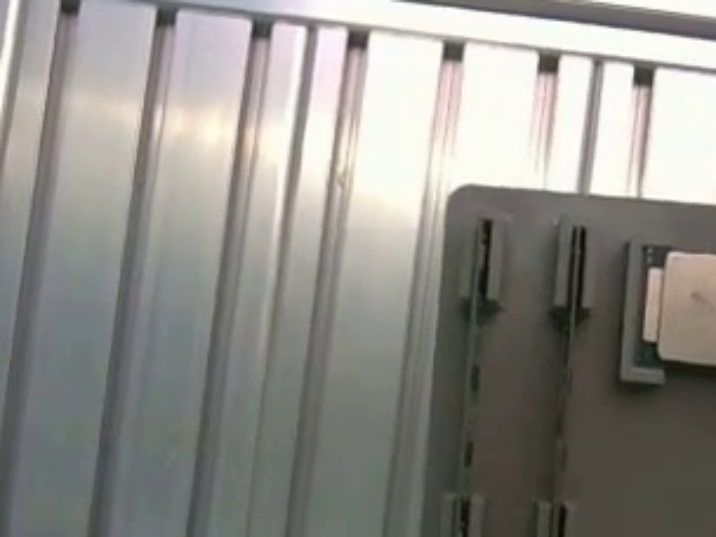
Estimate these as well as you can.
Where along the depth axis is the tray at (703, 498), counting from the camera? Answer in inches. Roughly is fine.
14 inches or so.

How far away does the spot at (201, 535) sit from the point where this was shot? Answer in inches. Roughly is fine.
Around 15 inches.

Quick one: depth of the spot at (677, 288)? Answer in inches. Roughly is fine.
Approximately 14 inches.

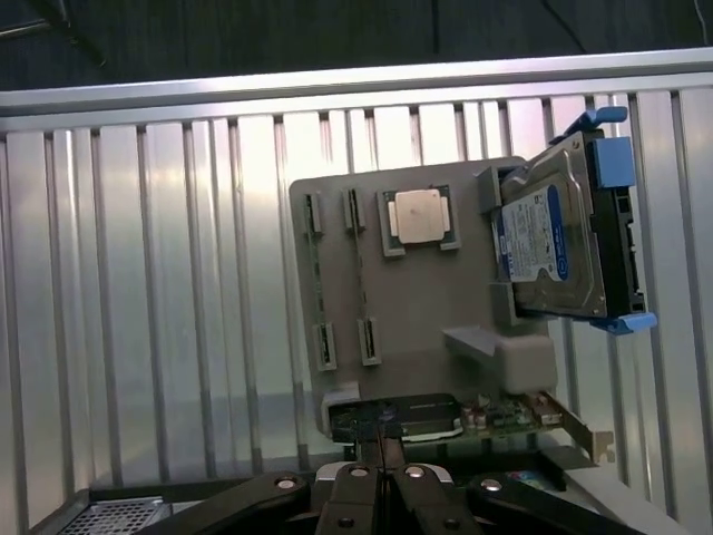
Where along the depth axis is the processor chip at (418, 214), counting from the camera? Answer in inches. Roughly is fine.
14 inches or so.

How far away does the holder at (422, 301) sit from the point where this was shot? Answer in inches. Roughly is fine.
Around 15 inches.

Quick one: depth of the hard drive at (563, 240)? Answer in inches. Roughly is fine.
Approximately 10 inches.

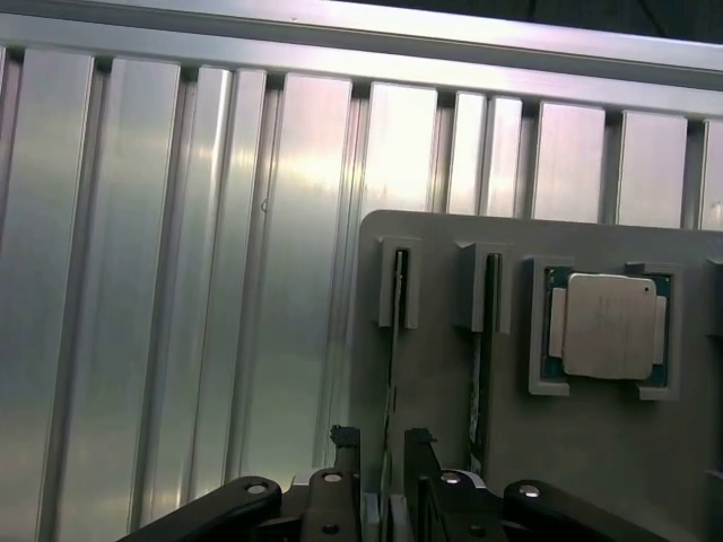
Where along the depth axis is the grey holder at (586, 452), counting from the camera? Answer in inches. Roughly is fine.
8 inches or so.

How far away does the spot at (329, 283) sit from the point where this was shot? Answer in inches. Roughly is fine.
Around 8 inches.

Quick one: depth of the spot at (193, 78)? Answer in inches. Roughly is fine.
Approximately 8 inches.

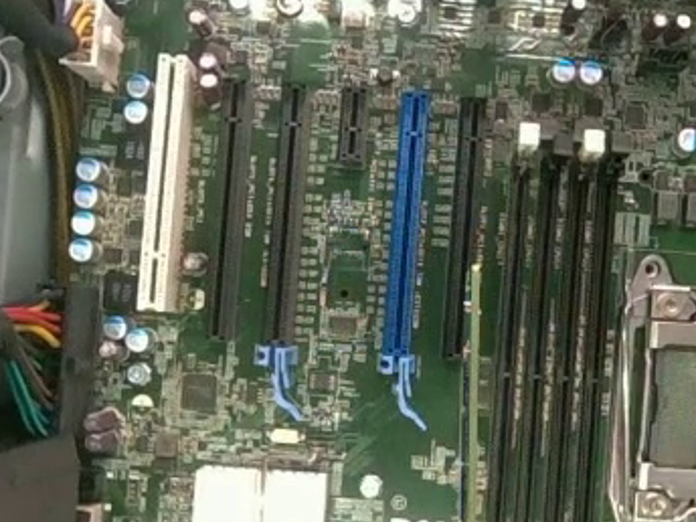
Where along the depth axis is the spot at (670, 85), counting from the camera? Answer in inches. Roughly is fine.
11 inches or so.

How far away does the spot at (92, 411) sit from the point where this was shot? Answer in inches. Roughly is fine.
Around 11 inches.

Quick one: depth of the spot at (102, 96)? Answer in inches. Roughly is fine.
Approximately 11 inches.

